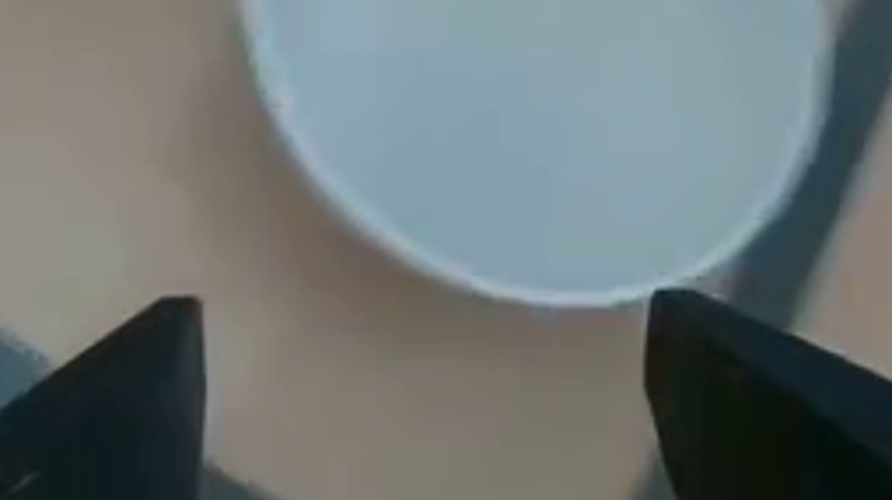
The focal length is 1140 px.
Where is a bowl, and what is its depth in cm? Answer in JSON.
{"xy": [543, 15], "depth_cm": 34.2}
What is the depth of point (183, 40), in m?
0.33
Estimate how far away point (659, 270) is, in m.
0.28
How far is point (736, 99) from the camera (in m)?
0.31
